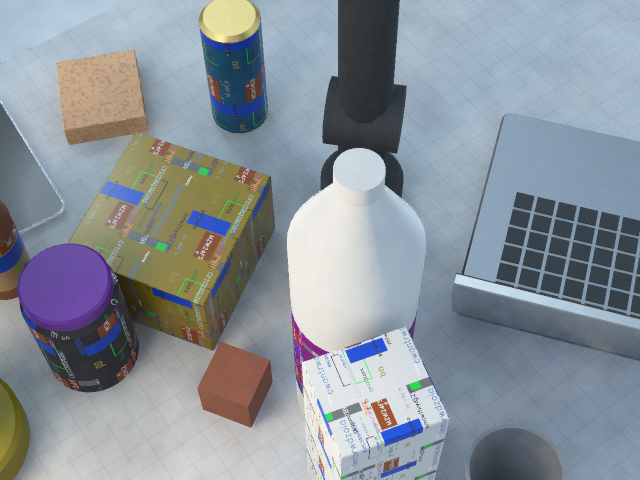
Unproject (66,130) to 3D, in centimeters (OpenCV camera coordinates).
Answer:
(-23.3, -10.1, 98.4)

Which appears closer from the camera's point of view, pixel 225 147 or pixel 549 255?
pixel 549 255

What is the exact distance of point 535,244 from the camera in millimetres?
928

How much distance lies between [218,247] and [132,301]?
8.8cm

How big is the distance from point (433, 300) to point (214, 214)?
20.3cm

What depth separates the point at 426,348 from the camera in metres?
0.891

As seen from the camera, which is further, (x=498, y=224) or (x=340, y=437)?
(x=498, y=224)

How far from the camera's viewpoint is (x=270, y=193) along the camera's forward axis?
0.900m

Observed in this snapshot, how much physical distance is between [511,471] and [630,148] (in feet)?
1.122

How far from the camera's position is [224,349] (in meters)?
0.845

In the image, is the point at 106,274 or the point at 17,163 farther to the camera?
the point at 17,163

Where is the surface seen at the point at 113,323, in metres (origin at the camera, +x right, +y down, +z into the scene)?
(-0.155, 0.063, 0.804)

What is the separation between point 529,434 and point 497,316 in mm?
114

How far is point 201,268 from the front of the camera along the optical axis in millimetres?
838

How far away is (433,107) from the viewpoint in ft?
3.358

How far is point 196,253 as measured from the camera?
0.845 m

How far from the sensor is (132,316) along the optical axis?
2.944 feet

